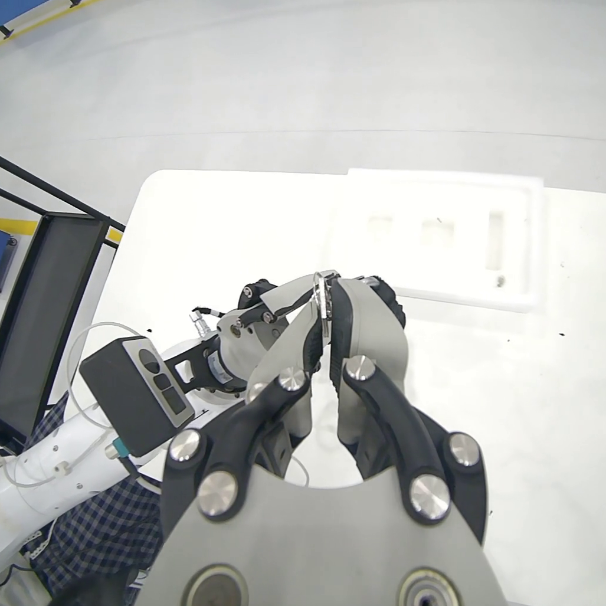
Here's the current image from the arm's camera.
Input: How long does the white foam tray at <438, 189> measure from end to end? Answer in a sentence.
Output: Taking its longest dimension, the white foam tray at <438, 189> measures about 305 millimetres.
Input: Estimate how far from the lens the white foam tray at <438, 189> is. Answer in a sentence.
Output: Relative to the camera, the white foam tray at <438, 189> sits at a depth of 451 millimetres.
